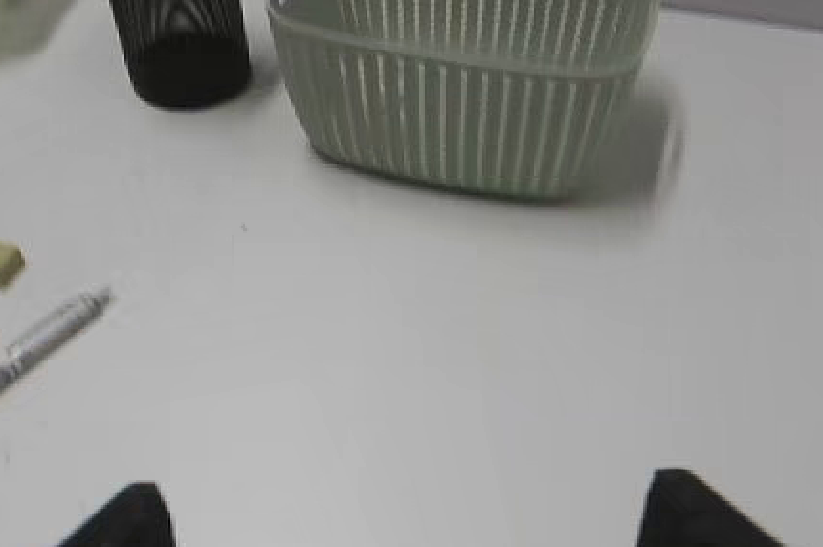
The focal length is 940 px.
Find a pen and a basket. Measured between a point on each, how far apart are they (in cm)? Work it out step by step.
Pen: pixel (73, 318), depth ≈ 46.8 cm
Basket: pixel (460, 60), depth ≈ 46.1 cm
Offset across the image ≈ 23.0 cm
Depth offset = 46.8 − 46.1 = 0.7 cm
Straight-line distance = √(offset across the image² + depth offset²) = √(23.0² + 0.7²) = 23.0 cm
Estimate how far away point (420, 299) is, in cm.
47.9
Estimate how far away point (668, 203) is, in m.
0.52
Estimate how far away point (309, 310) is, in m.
0.47
